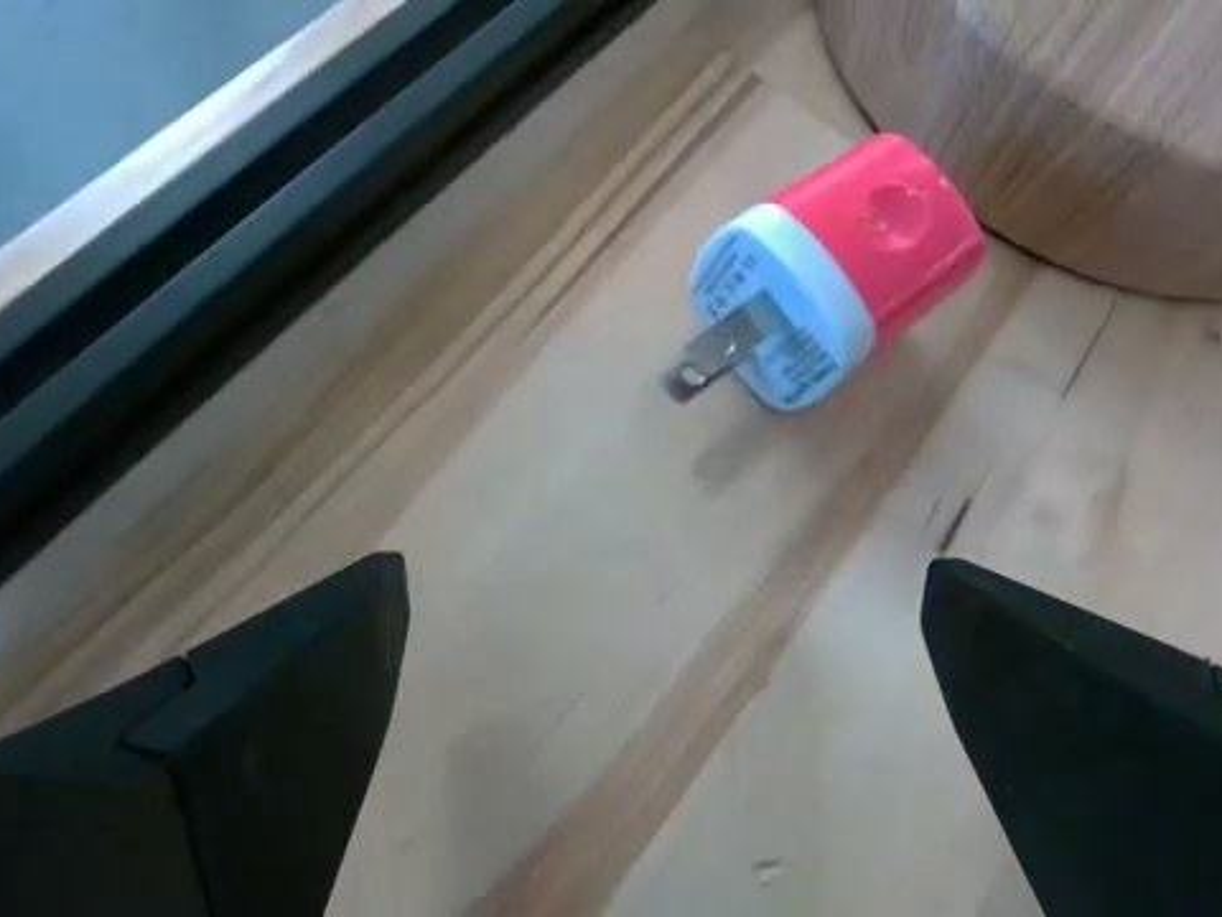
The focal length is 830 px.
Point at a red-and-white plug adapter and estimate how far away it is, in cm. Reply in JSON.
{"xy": [818, 276], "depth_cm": 11.7}
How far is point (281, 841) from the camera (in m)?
0.074
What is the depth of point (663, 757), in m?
0.119
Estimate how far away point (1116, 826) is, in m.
0.074
